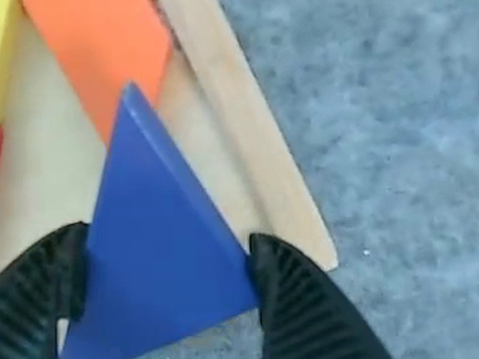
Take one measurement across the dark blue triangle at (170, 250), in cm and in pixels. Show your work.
Actual span ≈ 3.1 cm
Opposite edges: (89, 232), (247, 268)
Apparent span = √((247 − 89)² + (268 − 232)²) = 162 px
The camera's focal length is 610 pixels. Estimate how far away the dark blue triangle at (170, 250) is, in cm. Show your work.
Depth = focal length × actual span ÷ apparent span = 610 × 3.1 ÷ 162 = 11.7 cm
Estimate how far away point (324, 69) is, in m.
0.131
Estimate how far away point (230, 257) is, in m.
0.115
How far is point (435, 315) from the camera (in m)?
0.141
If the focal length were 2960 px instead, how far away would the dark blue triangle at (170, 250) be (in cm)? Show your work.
Depth = focal length × actual span ÷ apparent span = 2960 × 3.1 ÷ 162 = 56.6 cm
